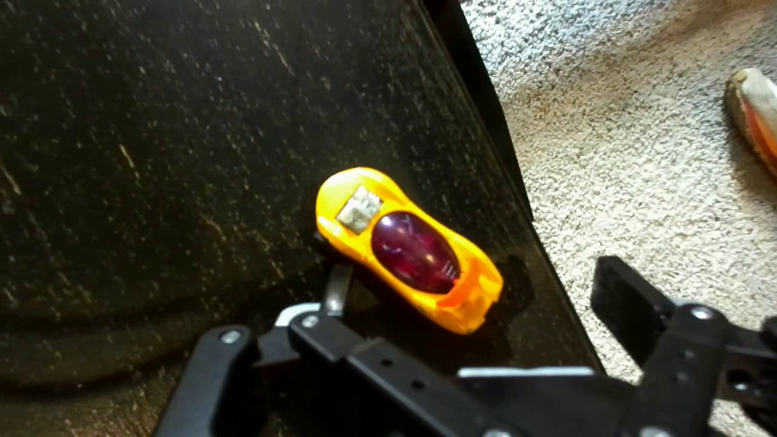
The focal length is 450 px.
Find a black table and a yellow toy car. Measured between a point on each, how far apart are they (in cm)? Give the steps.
Black table: pixel (183, 151), depth ~ 15.2 cm
Yellow toy car: pixel (408, 250), depth ~ 14.7 cm
Gap in the image plane ~ 8.4 cm
Depth gap = 15.2 - 14.7 = 0.5 cm
Distance = sqrt(gap in the image plane**2 + depth gap**2) = sqrt(8.4**2 + 0.5**2) = 8.4 cm
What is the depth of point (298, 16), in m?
0.166
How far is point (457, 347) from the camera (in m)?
0.177
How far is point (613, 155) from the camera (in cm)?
69.6
